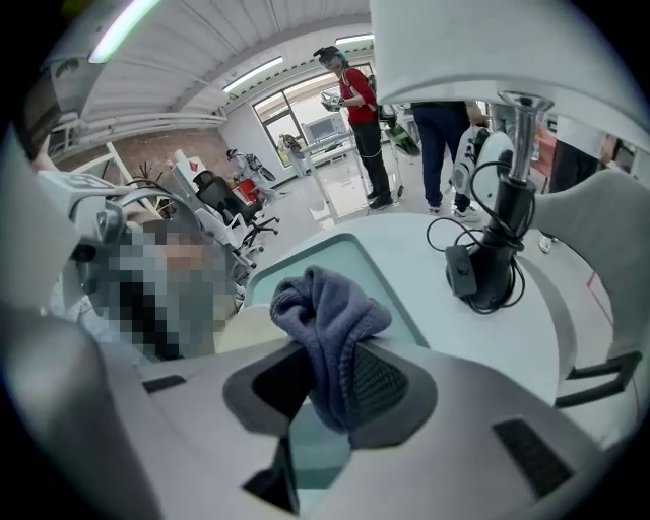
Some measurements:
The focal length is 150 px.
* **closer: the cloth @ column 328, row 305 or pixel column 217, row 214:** The cloth @ column 328, row 305
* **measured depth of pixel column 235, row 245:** 1.39 m
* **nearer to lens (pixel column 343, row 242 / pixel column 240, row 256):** Pixel column 343, row 242
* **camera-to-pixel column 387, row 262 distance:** 0.22 m
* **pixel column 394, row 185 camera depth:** 1.78 m
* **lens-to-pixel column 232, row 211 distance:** 1.60 m
